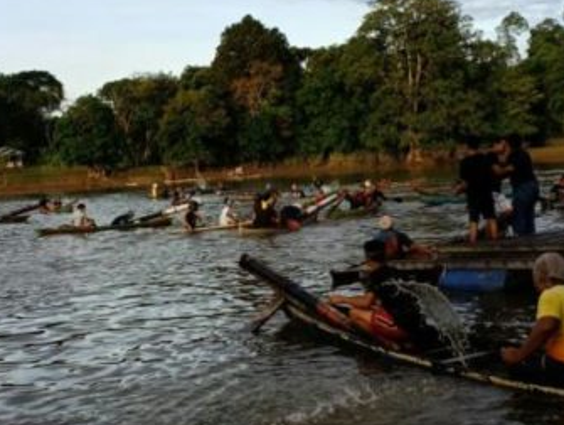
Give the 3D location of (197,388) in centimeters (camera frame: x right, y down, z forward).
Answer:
(-114, 235, 1218)

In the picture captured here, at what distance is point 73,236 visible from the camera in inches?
1489

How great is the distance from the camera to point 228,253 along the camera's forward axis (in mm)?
28088

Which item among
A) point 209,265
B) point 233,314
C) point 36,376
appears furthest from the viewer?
point 209,265

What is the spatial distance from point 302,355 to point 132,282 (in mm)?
10065

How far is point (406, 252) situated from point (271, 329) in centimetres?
452

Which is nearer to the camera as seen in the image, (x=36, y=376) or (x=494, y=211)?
(x=36, y=376)

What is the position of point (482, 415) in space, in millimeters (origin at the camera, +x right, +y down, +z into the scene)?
(2211, 2247, 10370)

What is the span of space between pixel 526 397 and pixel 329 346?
4231mm

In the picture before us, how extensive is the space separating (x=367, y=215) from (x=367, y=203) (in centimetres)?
200

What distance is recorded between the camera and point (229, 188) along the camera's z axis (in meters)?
77.3

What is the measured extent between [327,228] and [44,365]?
814 inches

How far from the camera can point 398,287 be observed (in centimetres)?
1331

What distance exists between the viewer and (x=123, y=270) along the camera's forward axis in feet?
84.3

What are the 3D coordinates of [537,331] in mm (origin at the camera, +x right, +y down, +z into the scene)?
(2788, 1292, 10209)

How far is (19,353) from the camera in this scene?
599 inches

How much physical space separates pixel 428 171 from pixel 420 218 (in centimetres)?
4380

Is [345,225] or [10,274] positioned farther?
[345,225]

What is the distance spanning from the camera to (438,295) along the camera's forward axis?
1279 cm

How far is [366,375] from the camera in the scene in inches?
492

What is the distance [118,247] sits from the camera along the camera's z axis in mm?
32465

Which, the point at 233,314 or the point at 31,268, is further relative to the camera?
the point at 31,268

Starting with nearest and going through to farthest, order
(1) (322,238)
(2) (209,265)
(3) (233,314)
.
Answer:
(3) (233,314) < (2) (209,265) < (1) (322,238)
